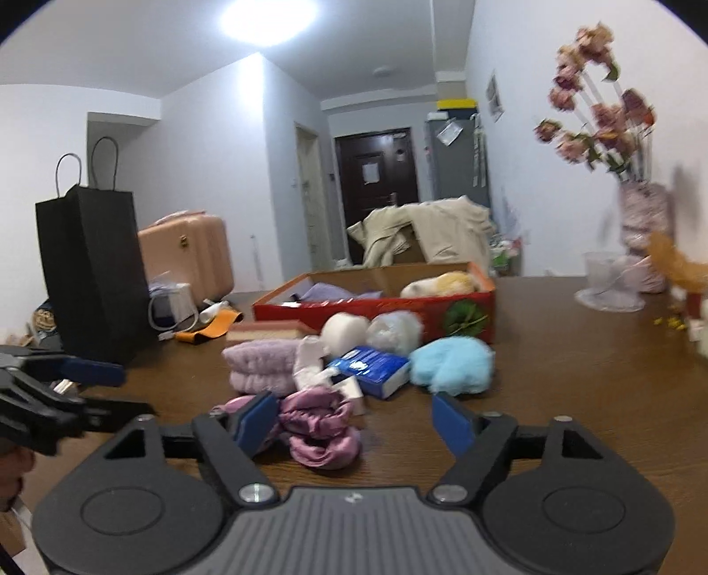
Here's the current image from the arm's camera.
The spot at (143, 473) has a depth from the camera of 2.0in.
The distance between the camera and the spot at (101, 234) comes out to 17.3in.
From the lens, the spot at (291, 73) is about 117.7in away.
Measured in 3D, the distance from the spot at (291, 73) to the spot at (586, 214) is 142.0in.
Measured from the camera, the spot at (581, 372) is 11.7in away.
